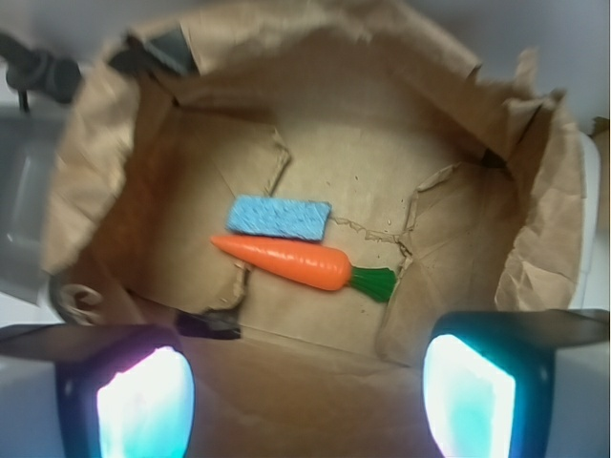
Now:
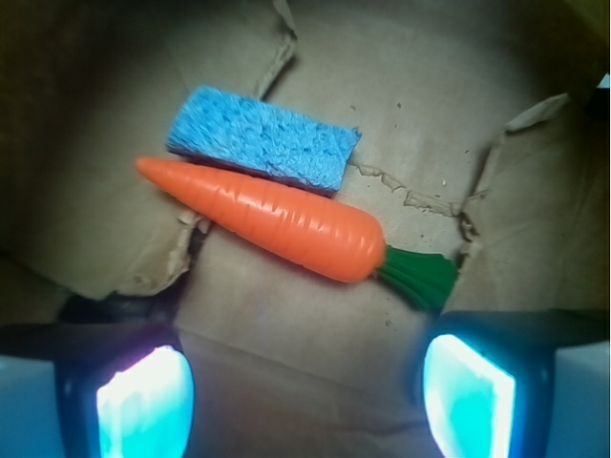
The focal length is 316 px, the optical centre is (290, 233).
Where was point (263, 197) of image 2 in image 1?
[279, 250]
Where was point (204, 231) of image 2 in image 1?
[250, 269]
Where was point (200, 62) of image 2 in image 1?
[233, 168]
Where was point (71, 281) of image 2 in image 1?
[177, 305]
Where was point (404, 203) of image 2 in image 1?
[365, 238]
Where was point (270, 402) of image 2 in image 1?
[298, 362]
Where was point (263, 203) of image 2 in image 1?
[279, 253]
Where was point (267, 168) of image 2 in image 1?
[280, 233]
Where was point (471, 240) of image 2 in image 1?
[406, 257]
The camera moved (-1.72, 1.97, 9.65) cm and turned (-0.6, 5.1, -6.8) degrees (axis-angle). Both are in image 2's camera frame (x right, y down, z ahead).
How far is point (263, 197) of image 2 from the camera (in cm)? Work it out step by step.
Same point in image 1: (279, 250)
Lens distortion: small
With the camera's turn undone = (279, 250) rotated by (0.6, -5.1, 6.8) degrees = (249, 244)
Shift in y = 244 − 197 = 47 px
Pixels from centre = 244 − 233 = 11 px
Depth = (focal length × move down − pixels from centre × move ahead) ÷ shift = (316 × 1.97 − 11 × 9.65) ÷ 47 = (622.52 − 106.15) ÷ 47 = 516.37 ÷ 47 = 11.0 cm
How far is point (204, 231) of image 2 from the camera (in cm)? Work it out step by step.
Same point in image 1: (250, 269)
Lens distortion: small
With the camera's turn undone = (250, 269) rotated by (0.6, -5.1, 6.8) degrees = (217, 259)
Shift in y = 259 − 231 = 28 px
Pixels from centre = 259 − 233 = 26 px
Depth = (focal length × move down − pixels from centre × move ahead) ÷ shift = (316 × 1.97 − 26 × 9.65) ÷ 28 = (622.52 − 250.9) ÷ 28 = 371.62 ÷ 28 = 13.3 cm
